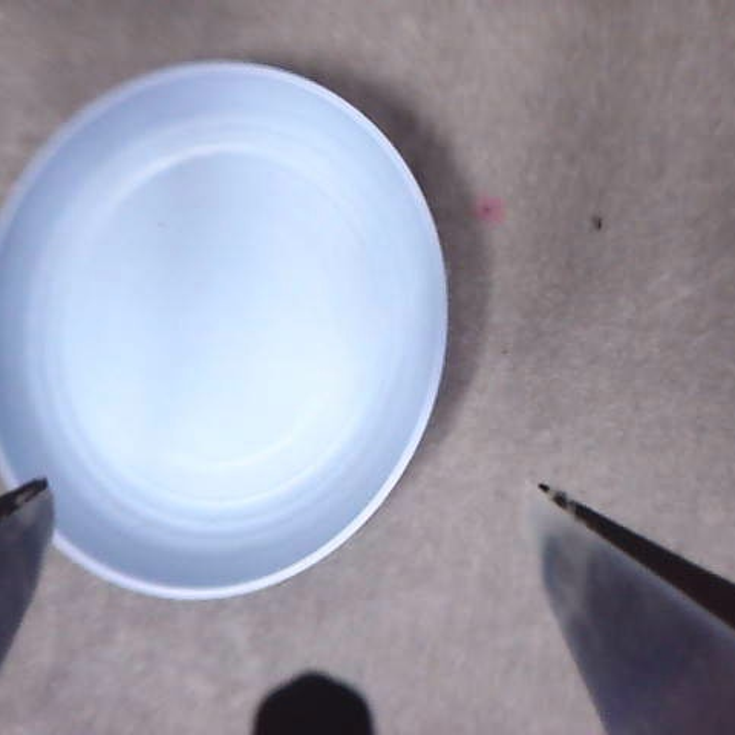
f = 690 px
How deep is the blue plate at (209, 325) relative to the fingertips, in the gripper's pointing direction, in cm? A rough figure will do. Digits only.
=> 15
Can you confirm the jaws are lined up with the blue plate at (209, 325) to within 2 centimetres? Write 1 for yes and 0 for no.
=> 0
